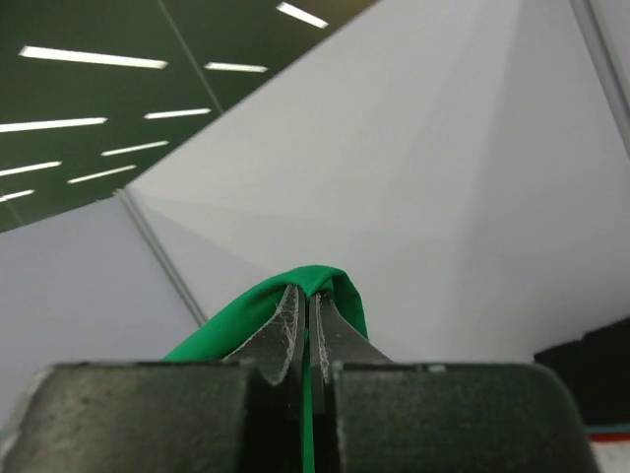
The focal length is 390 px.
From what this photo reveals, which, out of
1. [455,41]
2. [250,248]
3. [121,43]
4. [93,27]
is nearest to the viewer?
[455,41]

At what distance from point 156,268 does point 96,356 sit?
325 millimetres

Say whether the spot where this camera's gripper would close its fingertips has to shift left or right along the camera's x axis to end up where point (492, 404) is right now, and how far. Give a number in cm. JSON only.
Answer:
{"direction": "right", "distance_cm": 1.6}

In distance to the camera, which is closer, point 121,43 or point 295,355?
point 295,355

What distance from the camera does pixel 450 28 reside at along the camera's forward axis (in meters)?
0.74

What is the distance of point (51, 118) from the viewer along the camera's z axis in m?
1.87

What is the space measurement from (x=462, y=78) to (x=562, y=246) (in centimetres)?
41.0

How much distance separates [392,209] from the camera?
91.1 cm

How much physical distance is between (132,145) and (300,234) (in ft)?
6.35

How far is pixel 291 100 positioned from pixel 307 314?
857mm

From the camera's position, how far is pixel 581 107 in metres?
0.71

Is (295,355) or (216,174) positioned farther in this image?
(216,174)

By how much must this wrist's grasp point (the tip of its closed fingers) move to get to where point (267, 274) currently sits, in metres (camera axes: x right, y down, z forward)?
(-0.132, 0.086, 0.970)

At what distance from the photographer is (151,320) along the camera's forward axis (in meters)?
1.15

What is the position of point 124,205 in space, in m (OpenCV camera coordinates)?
(-0.611, -0.103, 1.239)

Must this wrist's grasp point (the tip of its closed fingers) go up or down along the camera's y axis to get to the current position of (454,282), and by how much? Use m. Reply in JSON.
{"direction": "down", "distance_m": 0.087}

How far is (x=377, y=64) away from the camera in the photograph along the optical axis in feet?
2.65

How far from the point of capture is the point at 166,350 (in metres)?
1.15

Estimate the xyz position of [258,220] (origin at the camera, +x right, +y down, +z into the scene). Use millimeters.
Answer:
(-150, -47, 1056)

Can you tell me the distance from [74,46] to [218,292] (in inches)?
47.91

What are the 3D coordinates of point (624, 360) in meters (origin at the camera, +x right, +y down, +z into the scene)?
(0.585, 0.230, 0.716)

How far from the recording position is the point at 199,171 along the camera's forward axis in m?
1.07

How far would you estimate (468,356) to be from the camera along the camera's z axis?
98.2 centimetres

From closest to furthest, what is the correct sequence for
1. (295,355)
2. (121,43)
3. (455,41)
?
(295,355), (455,41), (121,43)

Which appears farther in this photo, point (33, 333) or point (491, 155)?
point (33, 333)

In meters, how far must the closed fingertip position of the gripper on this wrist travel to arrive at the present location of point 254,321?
0.03

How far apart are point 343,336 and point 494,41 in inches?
32.02
